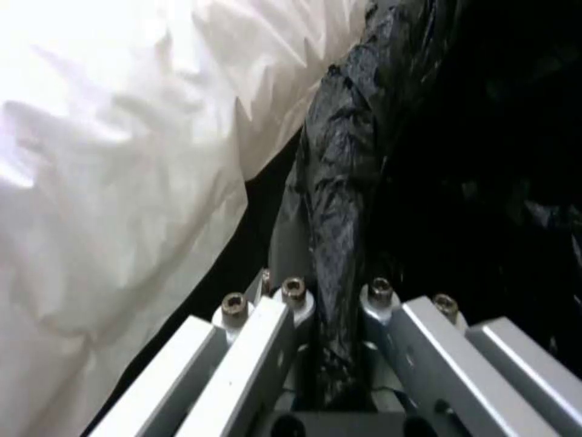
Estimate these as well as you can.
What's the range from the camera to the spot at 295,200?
12.5 centimetres
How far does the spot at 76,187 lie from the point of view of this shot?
24.7 centimetres
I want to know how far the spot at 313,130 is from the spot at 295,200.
2.3 centimetres
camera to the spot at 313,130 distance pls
12.1 centimetres
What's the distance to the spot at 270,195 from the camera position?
48.0 centimetres
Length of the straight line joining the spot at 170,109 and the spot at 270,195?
20.9 centimetres
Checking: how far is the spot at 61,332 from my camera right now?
24.9 centimetres
